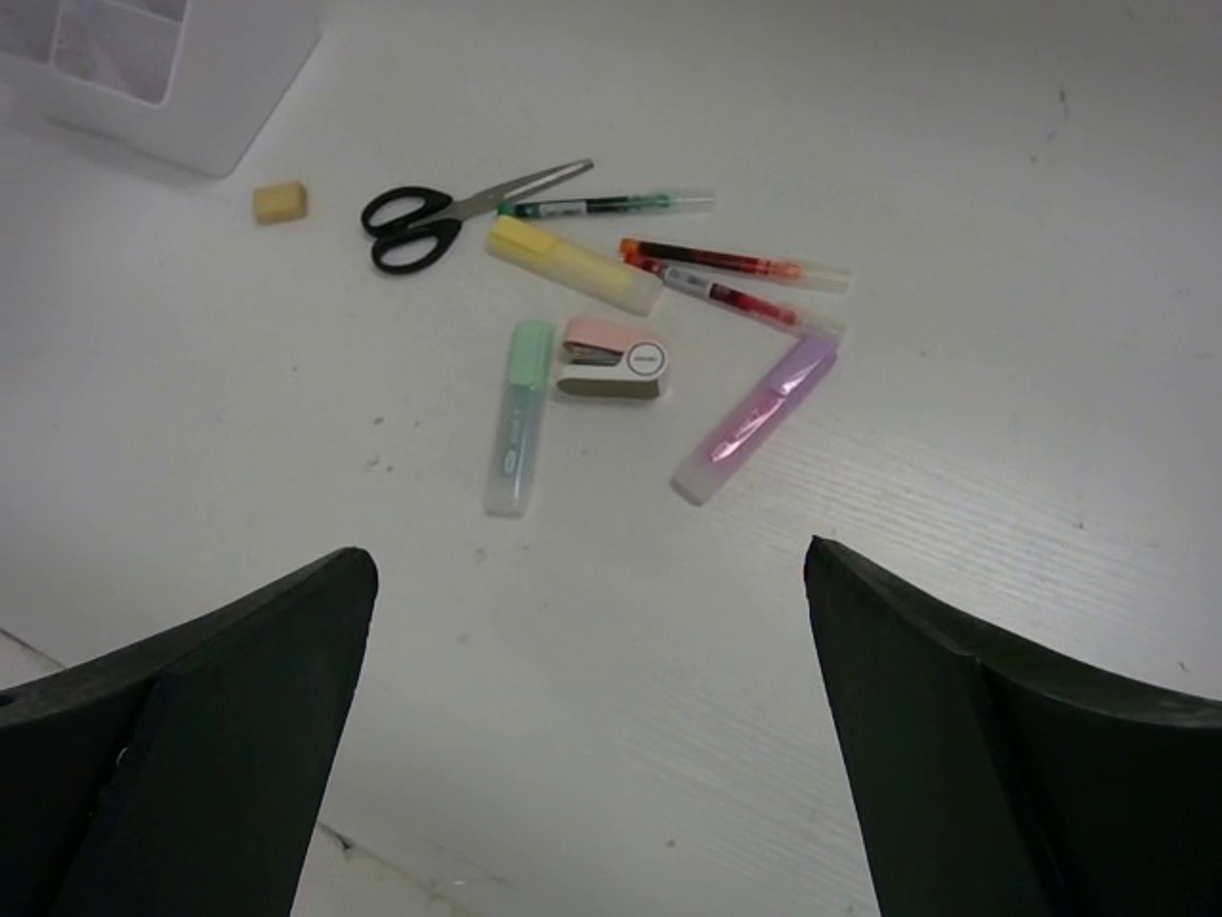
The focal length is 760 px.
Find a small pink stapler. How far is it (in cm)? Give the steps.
Pixel: (621, 362)
Edges: (569, 357), (666, 362)
Size in pixels = sqrt((666 - 569)**2 + (362 - 357)**2) = 97 px
Actual size ~ 5.7 cm
Depth = focal length * actual size / size in pixels = 760 * 5.7 / 97 = 44.7 cm
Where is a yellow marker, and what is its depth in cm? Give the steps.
Pixel: (527, 247)
Edges: (491, 230), (656, 300)
Size in pixels = sqrt((656 - 491)**2 + (300 - 230)**2) = 179 px
Actual size ~ 11.5 cm
Depth = focal length * actual size / size in pixels = 760 * 11.5 / 179 = 48.8 cm
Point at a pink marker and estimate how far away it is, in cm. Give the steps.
Pixel: (722, 453)
Edges: (682, 495), (842, 328)
Size in pixels = sqrt((842 - 682)**2 + (495 - 328)**2) = 231 px
Actual size ~ 13.9 cm
Depth = focal length * actual size / size in pixels = 760 * 13.9 / 231 = 45.7 cm
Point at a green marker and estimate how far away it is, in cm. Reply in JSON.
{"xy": [697, 199], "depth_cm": 48.2}
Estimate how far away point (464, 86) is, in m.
0.532
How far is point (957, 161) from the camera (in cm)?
47.2
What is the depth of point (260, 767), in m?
0.101
